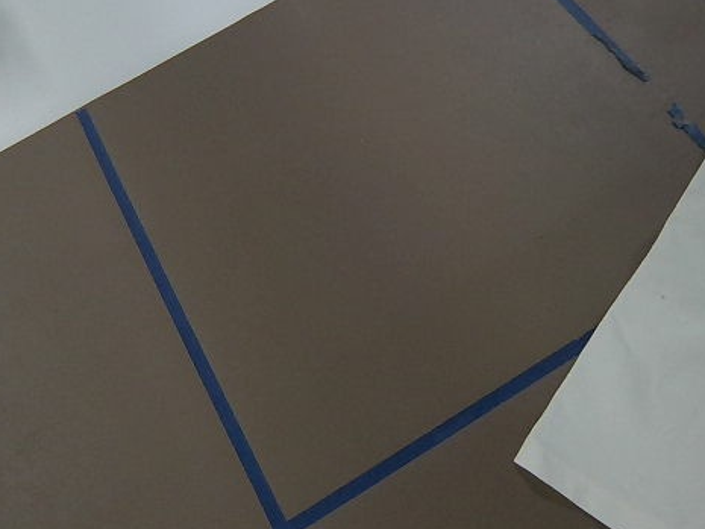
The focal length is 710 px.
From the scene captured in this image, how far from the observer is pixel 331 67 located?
0.596 metres

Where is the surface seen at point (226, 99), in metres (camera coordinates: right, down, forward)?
(-0.107, -0.141, 0.600)

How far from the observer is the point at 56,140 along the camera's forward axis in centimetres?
61.3

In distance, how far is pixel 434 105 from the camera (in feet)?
1.855

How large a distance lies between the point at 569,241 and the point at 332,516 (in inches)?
9.85

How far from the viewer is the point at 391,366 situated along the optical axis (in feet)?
1.615

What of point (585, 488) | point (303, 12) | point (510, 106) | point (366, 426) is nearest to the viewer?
point (585, 488)

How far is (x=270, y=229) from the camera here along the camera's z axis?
21.53 inches

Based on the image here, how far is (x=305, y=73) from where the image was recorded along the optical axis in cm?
59.7

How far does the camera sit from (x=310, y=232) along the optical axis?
1.775 feet

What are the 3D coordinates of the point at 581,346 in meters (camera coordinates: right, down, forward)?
(0.155, 0.056, 0.476)

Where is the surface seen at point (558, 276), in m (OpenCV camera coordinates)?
(0.146, 0.009, 0.496)

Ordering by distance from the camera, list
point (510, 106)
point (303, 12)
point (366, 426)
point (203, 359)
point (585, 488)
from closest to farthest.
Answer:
1. point (585, 488)
2. point (366, 426)
3. point (203, 359)
4. point (510, 106)
5. point (303, 12)

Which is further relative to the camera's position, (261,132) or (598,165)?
(261,132)

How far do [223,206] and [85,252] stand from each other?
4.53 inches

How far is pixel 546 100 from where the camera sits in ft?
1.805

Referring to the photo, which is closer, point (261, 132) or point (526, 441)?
point (526, 441)

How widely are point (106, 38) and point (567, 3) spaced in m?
0.495

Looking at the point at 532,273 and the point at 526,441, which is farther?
the point at 532,273

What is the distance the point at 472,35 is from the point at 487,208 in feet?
0.533

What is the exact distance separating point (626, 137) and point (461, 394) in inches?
9.22

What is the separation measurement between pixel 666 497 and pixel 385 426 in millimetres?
180

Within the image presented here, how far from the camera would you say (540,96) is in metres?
0.553
